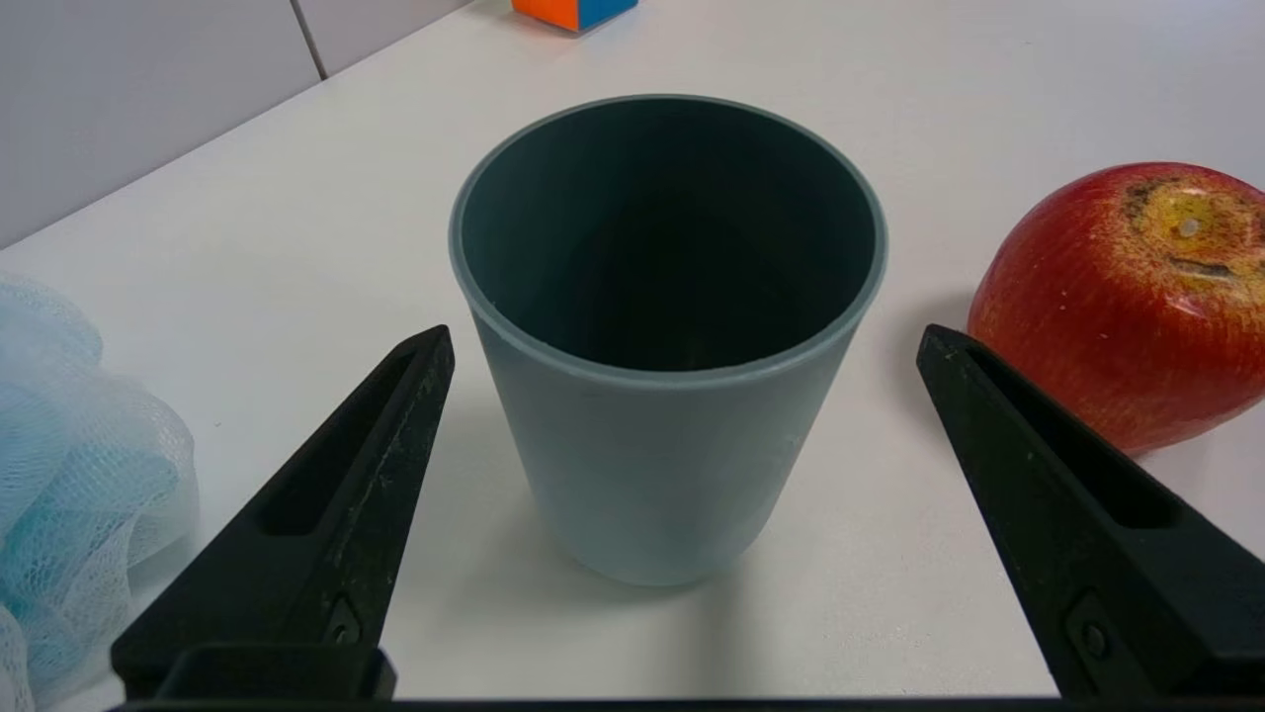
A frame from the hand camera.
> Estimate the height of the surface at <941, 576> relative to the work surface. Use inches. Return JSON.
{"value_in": 0.0}
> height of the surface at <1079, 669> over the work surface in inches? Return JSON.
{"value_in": 3.3}
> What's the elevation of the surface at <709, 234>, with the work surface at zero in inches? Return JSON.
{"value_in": 2.9}
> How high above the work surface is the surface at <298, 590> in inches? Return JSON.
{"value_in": 4.0}
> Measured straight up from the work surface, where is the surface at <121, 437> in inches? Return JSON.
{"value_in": 1.9}
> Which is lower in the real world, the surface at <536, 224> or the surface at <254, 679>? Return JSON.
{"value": "surface at <536, 224>"}
